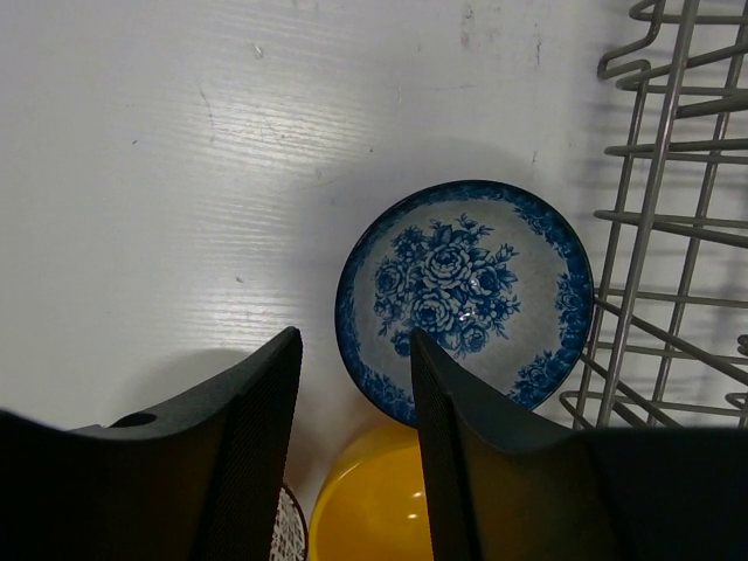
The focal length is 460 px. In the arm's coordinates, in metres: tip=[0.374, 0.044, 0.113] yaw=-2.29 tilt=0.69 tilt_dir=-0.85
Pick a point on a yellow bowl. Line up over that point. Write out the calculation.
Yellow bowl: pixel (369, 514)
Going straight down, the gripper lands at: (346, 300)
Error right in the image ~ 0.014 m
Error up in the image ~ -0.134 m
Image right, in the arm's axes = (cos(yaw), sin(yaw)) = (cos(-2.29), sin(-2.29)) = (-0.659, -0.752)
Image up, in the arm's axes = (-sin(yaw), cos(yaw)) = (0.752, -0.659)
Move = error right * image right + error up * image up = 0.014 * (-0.659, -0.752) + (-0.134) * (0.752, -0.659) = (-0.110, 0.078) m
Target = tip + move = (0.374, 0.044) + (-0.110, 0.078) = (0.264, 0.122) m
Length of the move = sqrt((-0.110)**2 + 0.078**2) = 0.135 m
Lined up before the move (within 0.02 m)? 0.135 >= 0.02, so no
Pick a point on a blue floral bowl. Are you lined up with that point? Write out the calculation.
Blue floral bowl: pixel (476, 263)
Going straight down, the gripper lands at: (346, 300)
Error right in the image ~ 0.071 m
Error up in the image ~ 0.009 m
Image right, in the arm's axes = (cos(yaw), sin(yaw)) = (cos(-2.29), sin(-2.29)) = (-0.659, -0.752)
Image up, in the arm's axes = (-sin(yaw), cos(yaw)) = (0.752, -0.659)
Move = error right * image right + error up * image up = 0.071 * (-0.659, -0.752) + 0.009 * (0.752, -0.659) = (-0.040, -0.059) m
Target = tip + move = (0.374, 0.044) + (-0.040, -0.059) = (0.334, -0.015) m
Length of the move = sqrt((-0.040)**2 + (-0.059)**2) = 0.071 m
Lined up (within 0.02 m)? 0.071 >= 0.02, so no
